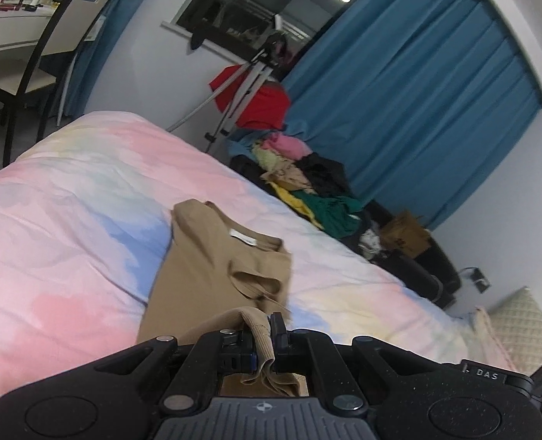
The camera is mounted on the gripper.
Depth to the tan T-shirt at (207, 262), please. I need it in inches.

16.4

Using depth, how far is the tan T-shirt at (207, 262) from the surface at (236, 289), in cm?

5.9

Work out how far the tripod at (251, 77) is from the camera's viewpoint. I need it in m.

1.051

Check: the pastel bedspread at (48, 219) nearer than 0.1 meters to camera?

no

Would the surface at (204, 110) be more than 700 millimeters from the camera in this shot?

yes

